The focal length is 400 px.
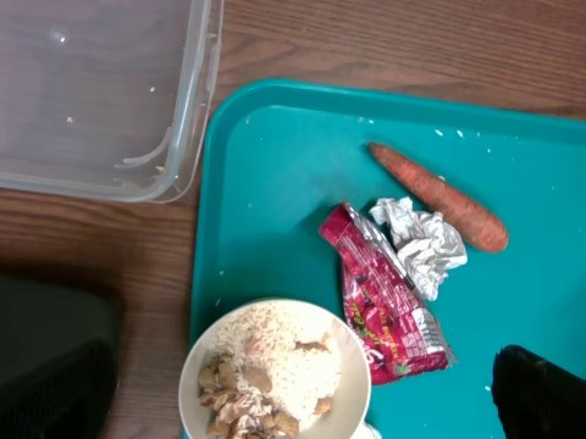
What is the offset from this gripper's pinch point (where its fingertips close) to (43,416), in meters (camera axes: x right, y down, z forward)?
(-0.047, 0.001, -0.024)

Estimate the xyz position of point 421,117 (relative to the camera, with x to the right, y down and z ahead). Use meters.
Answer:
(0.095, -0.075, 0.289)

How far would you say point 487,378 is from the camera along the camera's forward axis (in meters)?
0.32

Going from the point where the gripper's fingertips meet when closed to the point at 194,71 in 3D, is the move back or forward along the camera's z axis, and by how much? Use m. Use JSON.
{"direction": "forward", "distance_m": 0.078}

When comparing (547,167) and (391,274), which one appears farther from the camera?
(547,167)

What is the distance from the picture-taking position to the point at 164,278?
0.28 metres

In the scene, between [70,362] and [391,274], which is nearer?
[70,362]

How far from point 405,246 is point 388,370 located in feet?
0.29

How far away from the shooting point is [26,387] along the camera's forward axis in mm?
69

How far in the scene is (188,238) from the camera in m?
0.28

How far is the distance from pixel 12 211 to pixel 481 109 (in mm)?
333

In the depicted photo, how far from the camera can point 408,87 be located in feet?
0.96

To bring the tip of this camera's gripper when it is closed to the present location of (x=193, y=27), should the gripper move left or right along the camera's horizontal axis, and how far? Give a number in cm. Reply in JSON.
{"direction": "left", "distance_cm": 4.5}

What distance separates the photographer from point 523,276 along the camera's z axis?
0.31m

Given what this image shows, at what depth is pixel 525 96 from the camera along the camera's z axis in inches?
12.06

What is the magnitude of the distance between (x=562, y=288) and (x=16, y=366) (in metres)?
0.41

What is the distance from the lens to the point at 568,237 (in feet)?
1.04

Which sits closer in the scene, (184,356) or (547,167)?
(184,356)

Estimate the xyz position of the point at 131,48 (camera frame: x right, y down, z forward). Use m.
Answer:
(-0.107, -0.113, 0.265)

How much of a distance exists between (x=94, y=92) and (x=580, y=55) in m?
0.37

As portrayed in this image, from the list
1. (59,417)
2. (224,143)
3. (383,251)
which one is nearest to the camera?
(59,417)

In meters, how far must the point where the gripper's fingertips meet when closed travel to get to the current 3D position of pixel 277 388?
0.19

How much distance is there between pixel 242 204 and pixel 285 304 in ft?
0.25

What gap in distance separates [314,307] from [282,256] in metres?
0.06

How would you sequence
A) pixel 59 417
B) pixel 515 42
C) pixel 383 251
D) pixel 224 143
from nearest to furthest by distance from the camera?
pixel 59 417, pixel 383 251, pixel 224 143, pixel 515 42

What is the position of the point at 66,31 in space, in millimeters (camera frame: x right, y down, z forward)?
(-146, -122, 259)

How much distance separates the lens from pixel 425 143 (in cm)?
29.5
